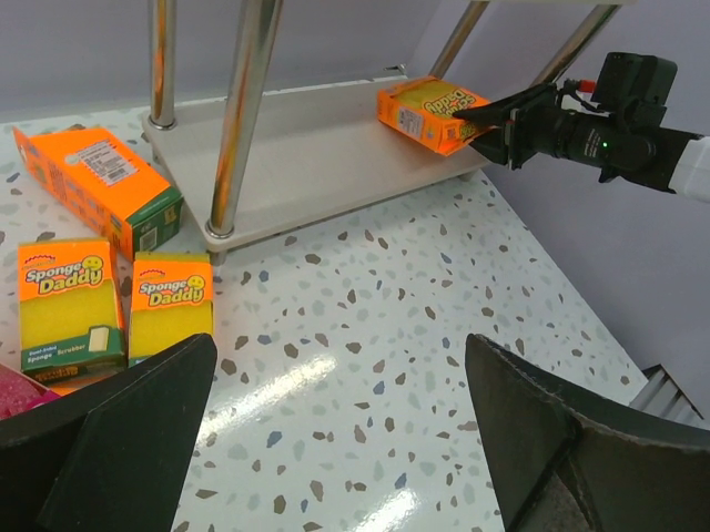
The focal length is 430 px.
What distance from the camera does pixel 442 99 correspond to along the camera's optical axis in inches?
23.94

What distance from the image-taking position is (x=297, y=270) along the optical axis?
547 mm

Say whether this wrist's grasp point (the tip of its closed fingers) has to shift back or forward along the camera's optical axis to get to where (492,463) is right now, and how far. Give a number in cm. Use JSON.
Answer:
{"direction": "back", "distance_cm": 2.9}

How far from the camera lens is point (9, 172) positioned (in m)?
0.47

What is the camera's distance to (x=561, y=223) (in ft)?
2.47

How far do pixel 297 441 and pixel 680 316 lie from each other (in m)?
0.60

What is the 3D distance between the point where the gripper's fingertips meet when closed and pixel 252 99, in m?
0.23

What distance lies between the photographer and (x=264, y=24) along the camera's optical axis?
0.877 feet

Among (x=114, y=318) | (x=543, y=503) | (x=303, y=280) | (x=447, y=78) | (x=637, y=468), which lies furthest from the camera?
(x=447, y=78)

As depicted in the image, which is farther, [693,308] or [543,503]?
[693,308]

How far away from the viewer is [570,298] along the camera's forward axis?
0.71m

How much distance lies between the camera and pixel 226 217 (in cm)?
43.4

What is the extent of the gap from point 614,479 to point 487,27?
828mm

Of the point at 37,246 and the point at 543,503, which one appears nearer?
the point at 543,503

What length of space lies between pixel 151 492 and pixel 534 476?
0.289 feet

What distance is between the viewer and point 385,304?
0.57 metres

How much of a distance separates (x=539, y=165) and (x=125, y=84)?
65.3cm

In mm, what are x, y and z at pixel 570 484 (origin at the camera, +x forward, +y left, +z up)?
(76, -37, -38)

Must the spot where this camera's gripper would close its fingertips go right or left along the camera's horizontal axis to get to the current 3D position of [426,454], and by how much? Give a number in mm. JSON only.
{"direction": "right", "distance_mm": 82}

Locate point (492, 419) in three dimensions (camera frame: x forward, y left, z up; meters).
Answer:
(0.120, -0.036, -0.042)

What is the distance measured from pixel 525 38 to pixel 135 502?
0.80m

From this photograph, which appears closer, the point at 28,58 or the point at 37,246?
the point at 37,246

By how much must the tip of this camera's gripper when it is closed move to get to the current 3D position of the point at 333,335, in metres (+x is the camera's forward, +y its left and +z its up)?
(0.374, 0.026, -0.055)

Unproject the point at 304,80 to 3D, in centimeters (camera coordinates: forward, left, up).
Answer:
(75.5, 10.1, 33.2)

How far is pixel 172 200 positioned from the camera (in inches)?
17.73

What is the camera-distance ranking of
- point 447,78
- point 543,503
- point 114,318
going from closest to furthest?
point 543,503 → point 114,318 → point 447,78

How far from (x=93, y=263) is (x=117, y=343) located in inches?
3.20
